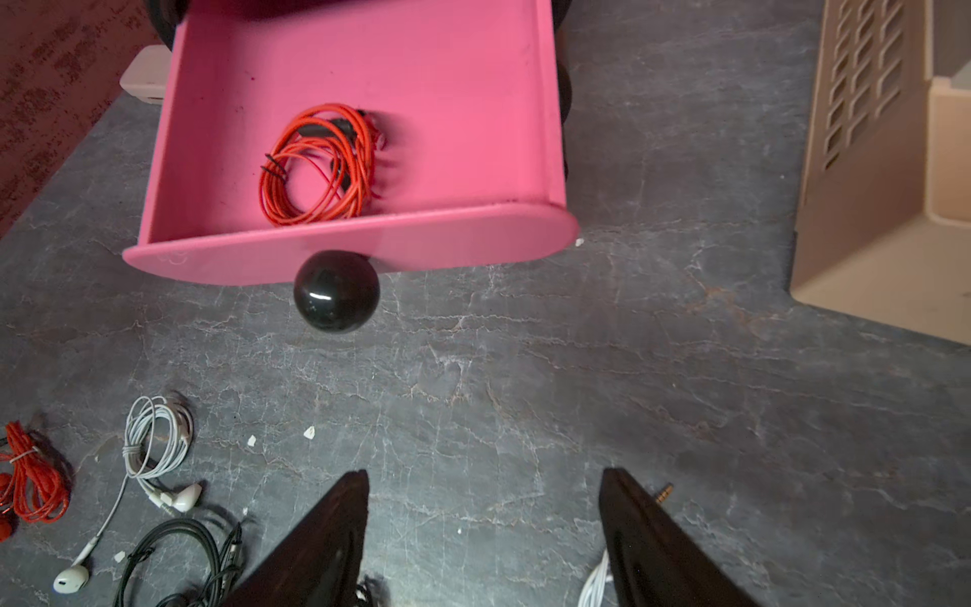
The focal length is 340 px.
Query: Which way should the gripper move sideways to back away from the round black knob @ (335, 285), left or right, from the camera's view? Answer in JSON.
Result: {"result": "right"}
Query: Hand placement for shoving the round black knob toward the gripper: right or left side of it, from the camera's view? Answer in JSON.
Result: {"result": "left"}
